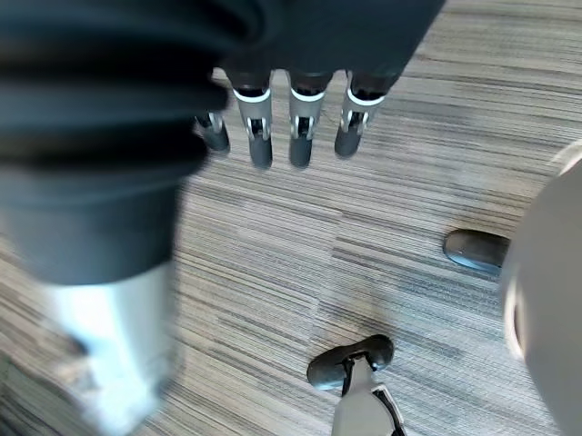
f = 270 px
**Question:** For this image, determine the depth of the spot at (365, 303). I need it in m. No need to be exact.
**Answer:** 0.52 metres

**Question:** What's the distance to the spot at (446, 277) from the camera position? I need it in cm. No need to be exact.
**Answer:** 49 centimetres

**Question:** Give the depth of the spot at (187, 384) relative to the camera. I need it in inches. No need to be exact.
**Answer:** 25 inches

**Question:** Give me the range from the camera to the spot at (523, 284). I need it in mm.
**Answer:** 176 millimetres

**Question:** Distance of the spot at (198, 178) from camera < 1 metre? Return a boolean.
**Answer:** true

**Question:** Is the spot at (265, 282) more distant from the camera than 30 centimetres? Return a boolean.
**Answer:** true

